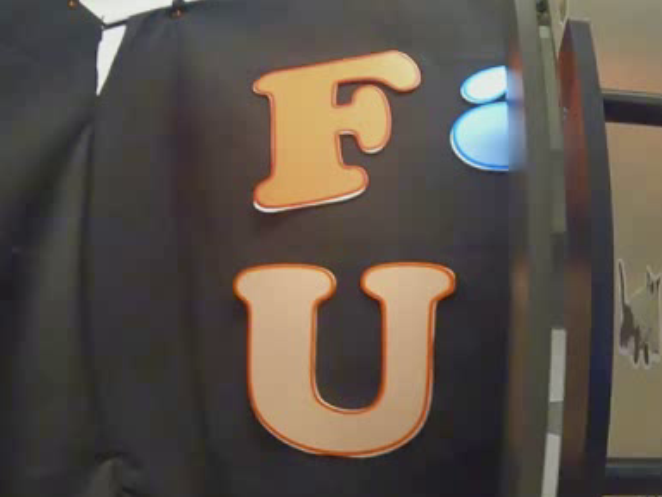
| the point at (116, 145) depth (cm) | 90.0 |
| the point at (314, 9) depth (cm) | 96.8 |
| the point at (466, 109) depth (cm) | 82.0 |
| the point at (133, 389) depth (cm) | 77.8 |
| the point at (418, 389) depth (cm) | 72.4 |
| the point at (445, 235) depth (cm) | 77.0 |
